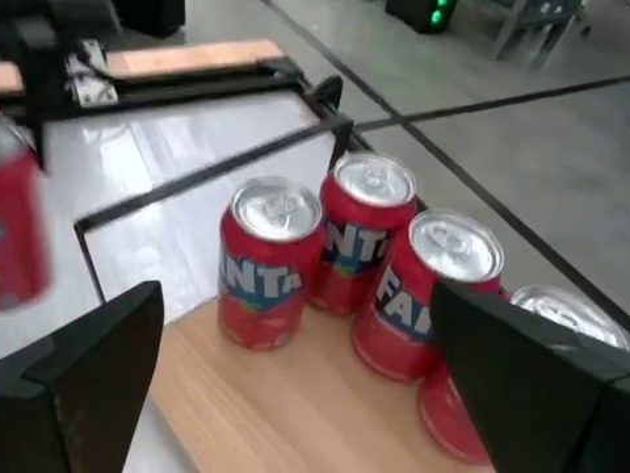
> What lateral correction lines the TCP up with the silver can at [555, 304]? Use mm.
146 mm right
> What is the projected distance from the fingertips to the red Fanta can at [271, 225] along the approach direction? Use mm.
Approximately 137 mm
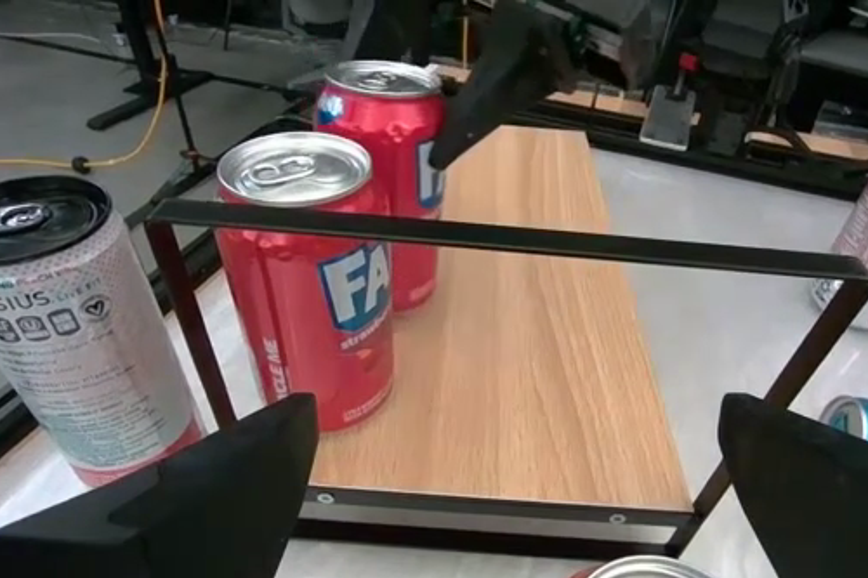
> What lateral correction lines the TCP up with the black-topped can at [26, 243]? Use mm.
148 mm left
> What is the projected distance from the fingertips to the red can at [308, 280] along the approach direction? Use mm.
Approximately 90 mm
